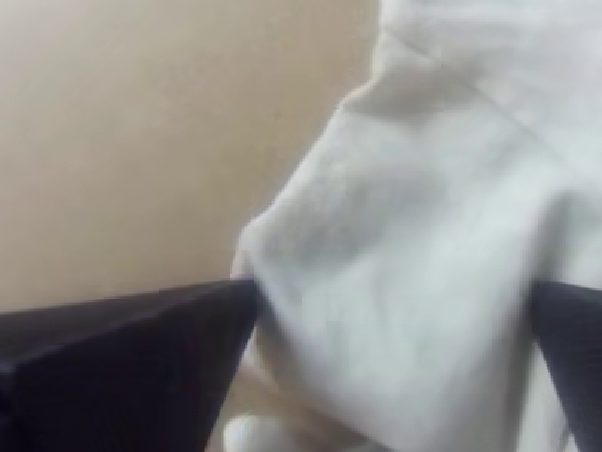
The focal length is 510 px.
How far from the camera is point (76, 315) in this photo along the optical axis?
0.072 m

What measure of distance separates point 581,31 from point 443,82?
1.58 inches

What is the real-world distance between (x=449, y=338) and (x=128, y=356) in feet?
0.215

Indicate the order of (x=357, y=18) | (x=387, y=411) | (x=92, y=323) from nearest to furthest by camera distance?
(x=92, y=323) < (x=387, y=411) < (x=357, y=18)

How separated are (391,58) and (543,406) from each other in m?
0.091

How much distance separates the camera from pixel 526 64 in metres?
0.111

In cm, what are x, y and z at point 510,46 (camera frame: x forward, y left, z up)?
(11.1, -5.0, 4.3)

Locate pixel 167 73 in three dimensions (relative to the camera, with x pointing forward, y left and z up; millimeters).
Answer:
(141, 40, 43)

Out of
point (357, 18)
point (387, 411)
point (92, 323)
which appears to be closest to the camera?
point (92, 323)

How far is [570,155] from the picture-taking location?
108 mm

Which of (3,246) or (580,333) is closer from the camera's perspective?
(580,333)

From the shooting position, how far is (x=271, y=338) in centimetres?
11.5

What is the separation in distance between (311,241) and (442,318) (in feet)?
0.109

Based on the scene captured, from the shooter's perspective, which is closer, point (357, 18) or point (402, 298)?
point (402, 298)

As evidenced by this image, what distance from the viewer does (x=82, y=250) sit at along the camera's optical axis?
0.145 meters

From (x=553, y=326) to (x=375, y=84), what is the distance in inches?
2.70

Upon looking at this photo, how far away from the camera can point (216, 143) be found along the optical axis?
138 millimetres

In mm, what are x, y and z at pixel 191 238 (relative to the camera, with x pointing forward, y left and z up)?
(138, 30, -4)

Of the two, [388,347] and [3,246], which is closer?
[388,347]

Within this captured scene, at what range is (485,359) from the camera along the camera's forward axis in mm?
102

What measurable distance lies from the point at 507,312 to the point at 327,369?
4.1 centimetres

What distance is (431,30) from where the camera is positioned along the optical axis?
114 mm

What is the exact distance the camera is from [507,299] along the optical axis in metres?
0.103
